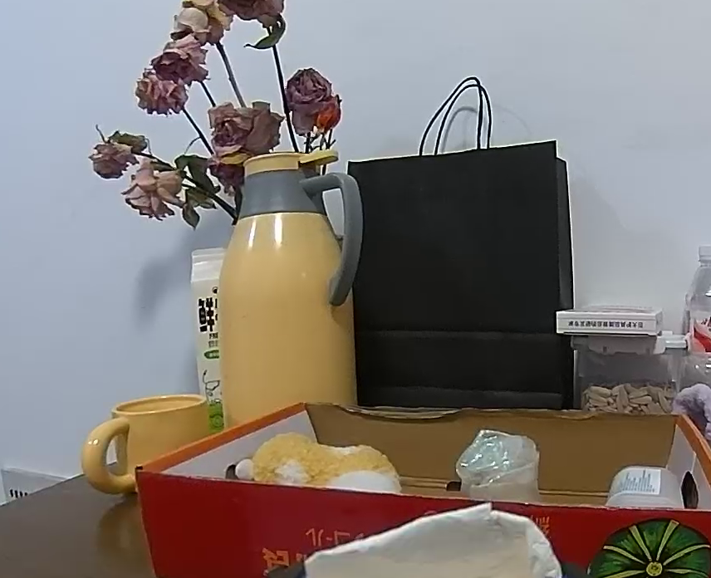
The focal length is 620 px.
Q1. Find the distance between point (61, 456) and the camera.
a. 18.3 cm
b. 61.8 cm
c. 33.7 cm
d. 113.5 cm
A1. d

Q2. Find the distance between point (176, 388) and the camera.
a. 48.5 cm
b. 98.2 cm
A2. b

Q3. Find the distance between point (433, 308) and the camera.
a. 30.9 cm
b. 67.7 cm
c. 45.7 cm
d. 100.2 cm
A3. b

Q4. Find the distance between point (453, 98) and the camera.
a. 165.2 cm
b. 76.5 cm
A4. b

Q5. Find the distance between point (601, 544) and the camera.
a. 14.5 cm
b. 23.9 cm
c. 5.4 cm
d. 8.8 cm
A5. b

Q6. Find the distance between point (477, 216) and the camera.
a. 243.6 cm
b. 470.4 cm
c. 126.2 cm
d. 65.3 cm
A6. d

